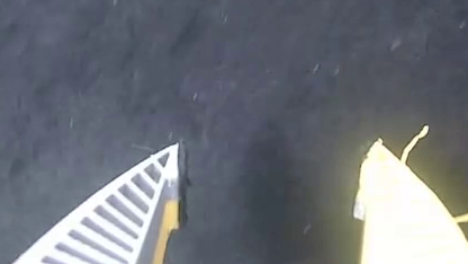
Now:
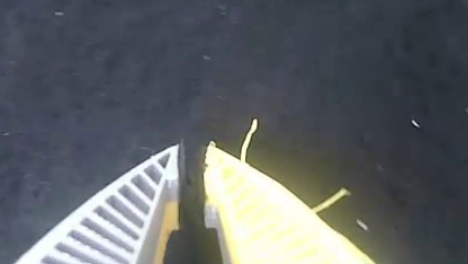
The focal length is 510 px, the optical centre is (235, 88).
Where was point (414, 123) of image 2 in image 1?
out of view
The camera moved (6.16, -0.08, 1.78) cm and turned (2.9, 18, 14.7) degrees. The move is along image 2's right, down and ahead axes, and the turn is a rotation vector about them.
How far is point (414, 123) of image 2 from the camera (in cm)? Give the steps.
Same point in image 1: out of view, so can't triangulate
Estimated depth ≈ 15.6 cm
